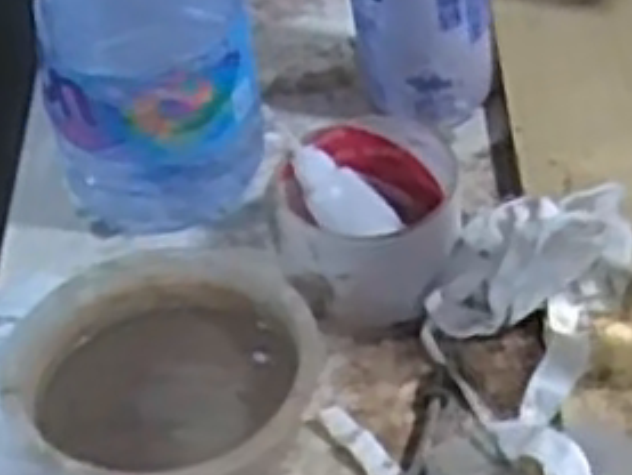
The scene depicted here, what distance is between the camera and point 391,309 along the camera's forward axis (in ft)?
2.126

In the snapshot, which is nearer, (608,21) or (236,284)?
(236,284)

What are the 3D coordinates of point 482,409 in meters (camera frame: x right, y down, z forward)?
(0.070, 0.072, 0.618)

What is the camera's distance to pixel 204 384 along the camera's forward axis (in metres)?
0.634

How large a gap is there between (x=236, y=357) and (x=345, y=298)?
54 mm

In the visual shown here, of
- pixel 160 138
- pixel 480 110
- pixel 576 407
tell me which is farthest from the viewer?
pixel 480 110

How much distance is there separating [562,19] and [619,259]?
190 mm

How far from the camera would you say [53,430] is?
25.16 inches

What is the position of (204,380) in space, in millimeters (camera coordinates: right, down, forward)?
(-48, 62, 636)

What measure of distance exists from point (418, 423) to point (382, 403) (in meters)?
0.023

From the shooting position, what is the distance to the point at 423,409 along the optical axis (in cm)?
61.9

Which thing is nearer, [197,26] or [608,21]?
[197,26]

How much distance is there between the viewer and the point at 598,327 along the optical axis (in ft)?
2.057

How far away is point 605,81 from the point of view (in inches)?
28.94

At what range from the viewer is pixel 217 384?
0.631 metres

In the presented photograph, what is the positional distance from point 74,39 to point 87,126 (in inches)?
1.66

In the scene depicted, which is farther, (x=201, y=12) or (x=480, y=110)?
(x=480, y=110)

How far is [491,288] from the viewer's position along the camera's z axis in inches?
25.27

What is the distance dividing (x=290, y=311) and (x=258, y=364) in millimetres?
34

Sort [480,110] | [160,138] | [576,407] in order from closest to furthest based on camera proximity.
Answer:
[576,407], [160,138], [480,110]

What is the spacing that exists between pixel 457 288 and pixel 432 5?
141 mm

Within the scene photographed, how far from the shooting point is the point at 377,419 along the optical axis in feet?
2.031

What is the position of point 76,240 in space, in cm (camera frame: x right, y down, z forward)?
(-11.3, 0.2, 70.0)
